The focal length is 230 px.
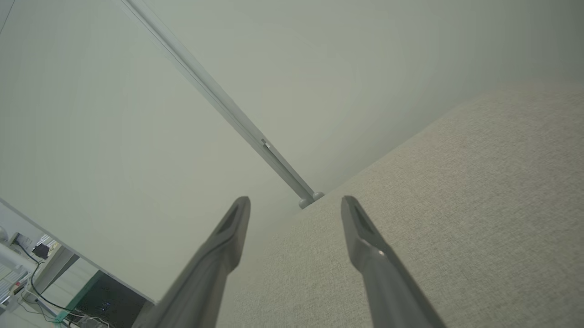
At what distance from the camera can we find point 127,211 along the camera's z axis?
2.955 feet

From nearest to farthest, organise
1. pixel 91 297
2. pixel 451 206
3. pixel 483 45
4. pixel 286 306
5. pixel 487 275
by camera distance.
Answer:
pixel 487 275 → pixel 451 206 → pixel 286 306 → pixel 483 45 → pixel 91 297

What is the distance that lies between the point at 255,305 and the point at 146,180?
0.712m

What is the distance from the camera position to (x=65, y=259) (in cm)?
123.3

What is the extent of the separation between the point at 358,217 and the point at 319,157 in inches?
26.15

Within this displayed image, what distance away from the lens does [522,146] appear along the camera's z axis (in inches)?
9.59

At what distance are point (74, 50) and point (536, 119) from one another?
105.4 centimetres

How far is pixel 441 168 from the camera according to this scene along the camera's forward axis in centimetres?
30.0

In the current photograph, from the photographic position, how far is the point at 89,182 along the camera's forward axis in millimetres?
845

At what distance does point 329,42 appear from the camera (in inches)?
23.22

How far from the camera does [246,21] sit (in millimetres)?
576

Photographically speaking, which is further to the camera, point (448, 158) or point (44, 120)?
point (44, 120)

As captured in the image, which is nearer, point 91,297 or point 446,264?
point 446,264

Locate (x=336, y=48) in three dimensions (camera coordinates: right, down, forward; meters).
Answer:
(0.123, -0.359, 0.594)

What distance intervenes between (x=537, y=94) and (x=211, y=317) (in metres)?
0.457

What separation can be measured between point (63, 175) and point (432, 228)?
3.907 feet

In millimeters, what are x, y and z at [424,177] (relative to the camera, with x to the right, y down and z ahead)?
(185, -6, 310)

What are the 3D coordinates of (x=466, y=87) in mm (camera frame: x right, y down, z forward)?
(499, -269, 618)

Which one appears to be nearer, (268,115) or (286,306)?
(286,306)

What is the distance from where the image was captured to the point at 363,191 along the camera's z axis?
15.21 inches

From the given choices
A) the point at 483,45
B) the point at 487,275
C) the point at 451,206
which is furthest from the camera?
the point at 483,45

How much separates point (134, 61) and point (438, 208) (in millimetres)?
825

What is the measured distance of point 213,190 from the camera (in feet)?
2.746
